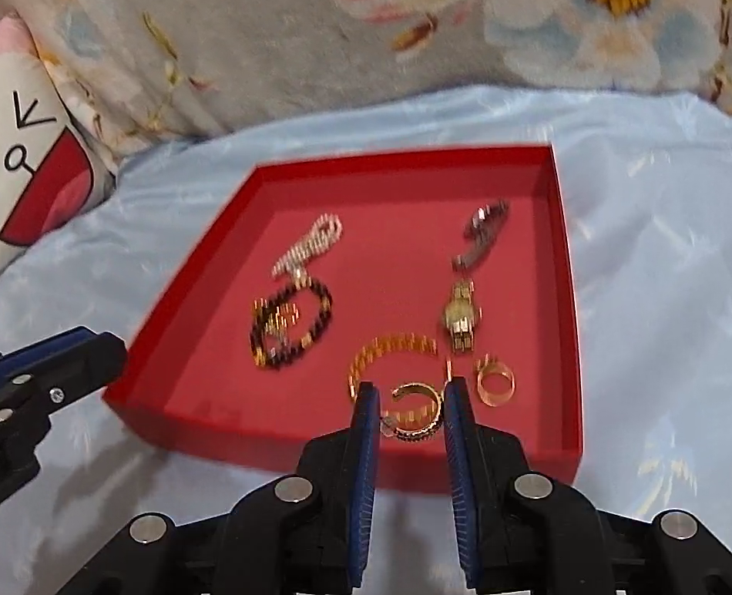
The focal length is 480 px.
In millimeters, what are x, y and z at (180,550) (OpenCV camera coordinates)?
(-33, 44, 70)

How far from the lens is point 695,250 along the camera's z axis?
0.258 m

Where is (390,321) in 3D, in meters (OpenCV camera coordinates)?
(0.015, 0.014, 0.292)

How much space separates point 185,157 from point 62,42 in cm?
27.0

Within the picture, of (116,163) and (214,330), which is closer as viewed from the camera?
(214,330)

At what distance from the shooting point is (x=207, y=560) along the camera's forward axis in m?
0.069

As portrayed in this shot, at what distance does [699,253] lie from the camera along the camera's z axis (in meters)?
0.254

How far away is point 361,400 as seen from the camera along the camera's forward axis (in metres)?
0.115

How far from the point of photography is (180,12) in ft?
1.385

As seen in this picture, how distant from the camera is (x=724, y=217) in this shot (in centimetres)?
26.2

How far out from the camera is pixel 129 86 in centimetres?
52.2

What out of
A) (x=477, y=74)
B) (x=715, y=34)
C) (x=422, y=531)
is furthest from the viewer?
(x=477, y=74)

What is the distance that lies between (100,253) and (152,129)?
0.733ft

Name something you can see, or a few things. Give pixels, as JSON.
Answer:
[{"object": "gold ring", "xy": [495, 381]}]

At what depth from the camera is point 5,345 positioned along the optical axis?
371 millimetres

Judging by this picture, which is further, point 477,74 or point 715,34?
point 477,74

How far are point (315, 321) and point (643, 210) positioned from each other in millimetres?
238

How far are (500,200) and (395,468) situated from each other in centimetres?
21.8
